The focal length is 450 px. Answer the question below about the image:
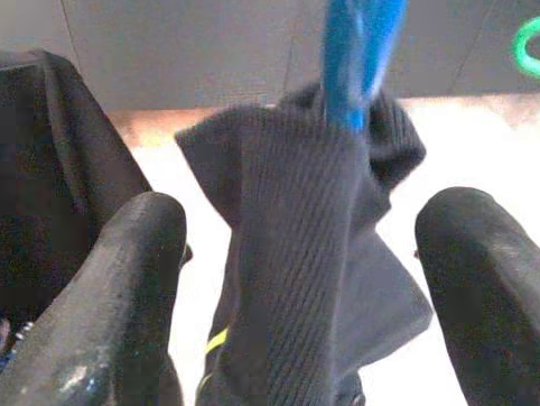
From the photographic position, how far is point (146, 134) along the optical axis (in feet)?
3.454

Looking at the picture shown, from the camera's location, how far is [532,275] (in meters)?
0.068

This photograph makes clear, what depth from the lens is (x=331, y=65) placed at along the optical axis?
7.9cm

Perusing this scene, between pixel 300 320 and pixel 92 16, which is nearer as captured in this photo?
pixel 300 320

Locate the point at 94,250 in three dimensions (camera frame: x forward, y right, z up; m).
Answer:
(0.076, -0.030, -0.008)

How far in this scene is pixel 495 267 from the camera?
73mm

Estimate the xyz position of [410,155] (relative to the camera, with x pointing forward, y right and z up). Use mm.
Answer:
(111, 35, 12)

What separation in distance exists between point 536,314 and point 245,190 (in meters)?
0.052

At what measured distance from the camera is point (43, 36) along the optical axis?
677 mm

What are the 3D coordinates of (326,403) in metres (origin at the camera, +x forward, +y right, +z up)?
(0.088, 0.011, -0.039)

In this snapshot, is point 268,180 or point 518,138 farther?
point 518,138

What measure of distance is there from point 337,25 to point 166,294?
0.186ft

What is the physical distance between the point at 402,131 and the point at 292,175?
1.60 inches

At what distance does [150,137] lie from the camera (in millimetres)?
1049

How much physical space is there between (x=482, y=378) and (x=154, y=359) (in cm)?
5.5

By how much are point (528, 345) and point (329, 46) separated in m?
0.057

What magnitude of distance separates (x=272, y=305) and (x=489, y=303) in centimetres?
3.7

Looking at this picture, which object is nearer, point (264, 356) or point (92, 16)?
point (264, 356)

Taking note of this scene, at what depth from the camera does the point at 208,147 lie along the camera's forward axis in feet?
0.326

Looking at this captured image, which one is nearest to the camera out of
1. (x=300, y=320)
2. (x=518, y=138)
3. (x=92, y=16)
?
(x=300, y=320)

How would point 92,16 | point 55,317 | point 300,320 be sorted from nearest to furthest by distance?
point 55,317 < point 300,320 < point 92,16

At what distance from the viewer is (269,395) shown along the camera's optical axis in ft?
0.279

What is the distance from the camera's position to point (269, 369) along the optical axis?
0.278 ft
